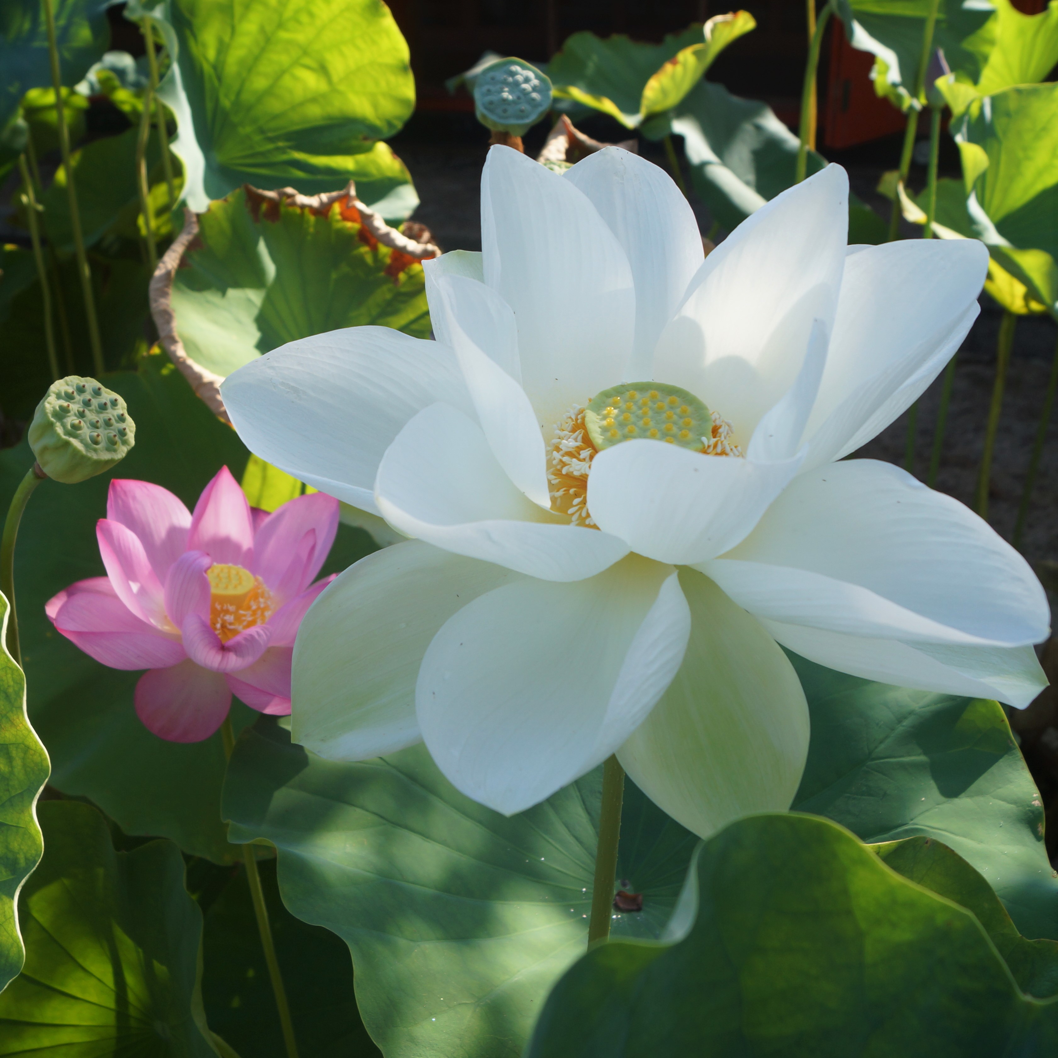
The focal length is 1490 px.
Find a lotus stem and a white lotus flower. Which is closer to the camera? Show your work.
Lotus stem: pixel (39, 260), depth: about 115.5 cm
White lotus flower: pixel (636, 528), depth: about 48.4 cm
Compare the depths: 48.4 < 115.5
Closer to the camera: white lotus flower
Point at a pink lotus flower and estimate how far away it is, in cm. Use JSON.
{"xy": [200, 600], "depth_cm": 63.3}
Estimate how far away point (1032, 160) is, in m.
1.093
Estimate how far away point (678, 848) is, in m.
0.704
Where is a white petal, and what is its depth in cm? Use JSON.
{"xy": [882, 564], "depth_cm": 48.3}
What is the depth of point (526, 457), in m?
0.498
